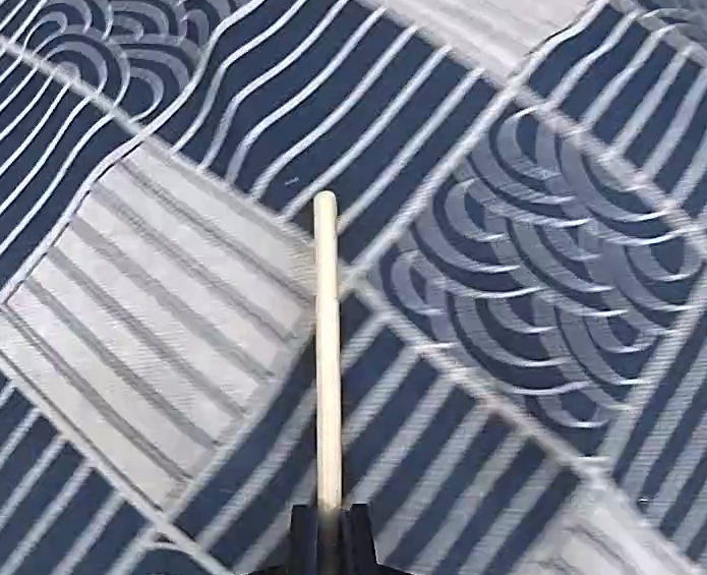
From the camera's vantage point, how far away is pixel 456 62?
17.2 cm

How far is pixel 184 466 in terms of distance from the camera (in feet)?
0.458

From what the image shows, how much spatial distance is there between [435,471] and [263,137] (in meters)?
0.097

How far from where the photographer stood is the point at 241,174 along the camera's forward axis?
16.2 cm

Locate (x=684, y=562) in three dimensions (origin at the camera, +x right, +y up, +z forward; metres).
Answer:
(0.085, -0.066, 0.131)

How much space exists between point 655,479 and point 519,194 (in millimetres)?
81

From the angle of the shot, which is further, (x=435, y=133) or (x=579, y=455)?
(x=435, y=133)

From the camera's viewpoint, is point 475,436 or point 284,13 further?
point 284,13

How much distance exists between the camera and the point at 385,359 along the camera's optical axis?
0.147 metres

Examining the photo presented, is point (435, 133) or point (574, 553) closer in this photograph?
point (574, 553)

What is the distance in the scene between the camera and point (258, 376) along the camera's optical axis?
14.6 centimetres

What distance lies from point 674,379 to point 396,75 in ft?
0.364

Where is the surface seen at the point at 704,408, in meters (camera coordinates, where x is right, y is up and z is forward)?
(0.092, -0.029, 0.143)

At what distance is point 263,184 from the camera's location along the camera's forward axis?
16.1cm

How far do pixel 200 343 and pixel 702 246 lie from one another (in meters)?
0.138

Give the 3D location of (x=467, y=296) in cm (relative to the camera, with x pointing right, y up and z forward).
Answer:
(2.8, -0.2, 15.2)

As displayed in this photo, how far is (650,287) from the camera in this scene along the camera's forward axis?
0.153 meters

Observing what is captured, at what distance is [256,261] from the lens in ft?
0.508

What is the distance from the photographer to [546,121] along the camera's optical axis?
0.548 feet

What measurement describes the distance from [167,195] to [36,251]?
0.041 meters

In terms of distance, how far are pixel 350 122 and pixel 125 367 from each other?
0.286 ft
